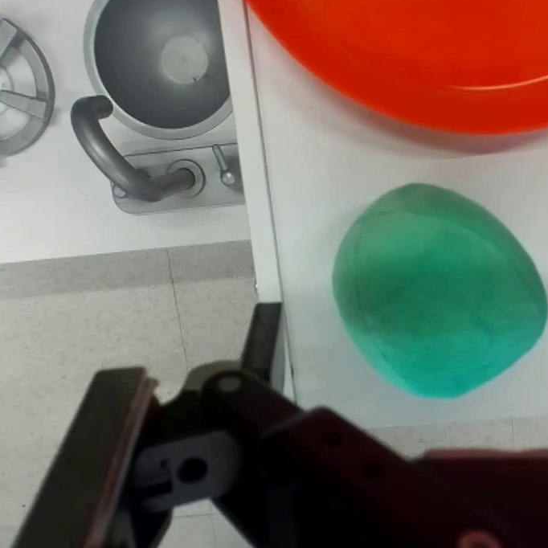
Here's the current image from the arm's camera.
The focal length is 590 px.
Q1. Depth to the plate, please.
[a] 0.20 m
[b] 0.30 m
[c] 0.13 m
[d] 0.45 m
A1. [a] 0.20 m

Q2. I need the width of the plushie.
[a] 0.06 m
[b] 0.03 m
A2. [a] 0.06 m

